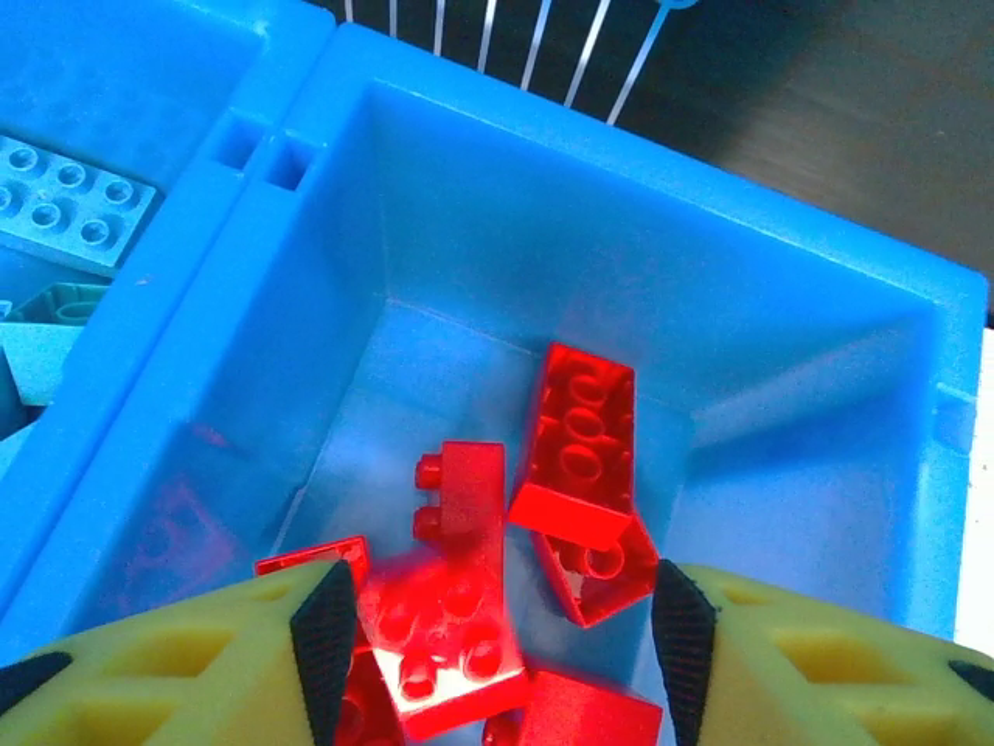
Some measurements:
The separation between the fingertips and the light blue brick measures 0.20 m.
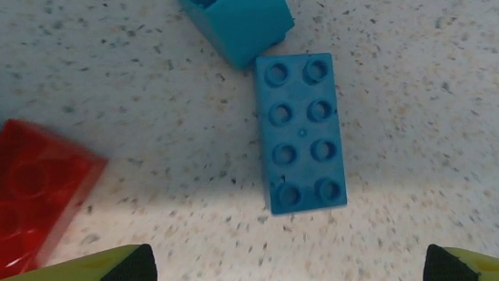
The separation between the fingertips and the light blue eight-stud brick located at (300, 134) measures 0.06 m.
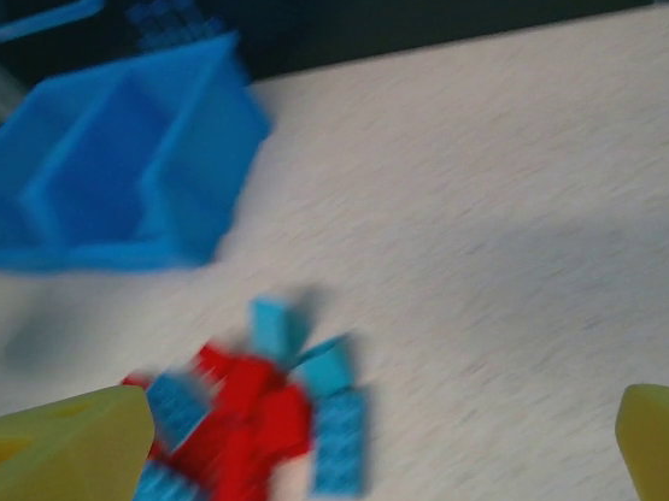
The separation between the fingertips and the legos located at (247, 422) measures 0.27 m.
